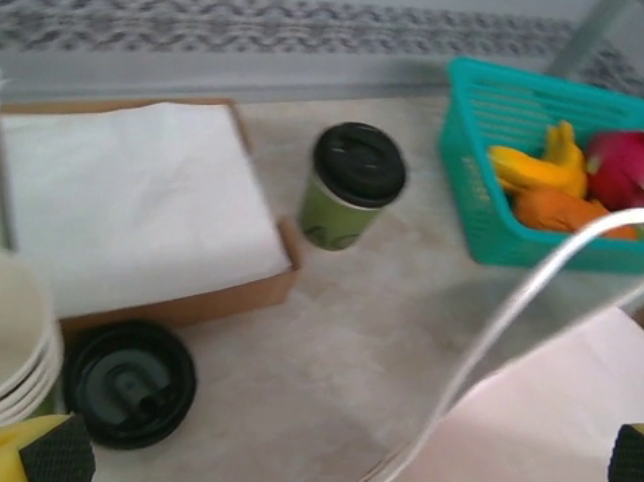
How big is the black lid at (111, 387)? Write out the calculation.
Actual size ≈ 8.6 cm
Edges: (65, 394), (194, 376)
Apparent size = √((194 - 65)² + (394 - 376)²) = 130 px
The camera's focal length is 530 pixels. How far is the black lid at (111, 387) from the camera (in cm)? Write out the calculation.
Depth = focal length · actual size / apparent size = 530 · 8.6 / 130 = 35.1 cm
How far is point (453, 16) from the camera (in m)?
0.70
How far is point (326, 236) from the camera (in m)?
0.50
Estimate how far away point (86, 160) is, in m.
0.45
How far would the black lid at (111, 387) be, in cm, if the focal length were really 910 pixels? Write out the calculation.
Depth = focal length · actual size / apparent size = 910 · 8.6 / 130 = 60.2 cm
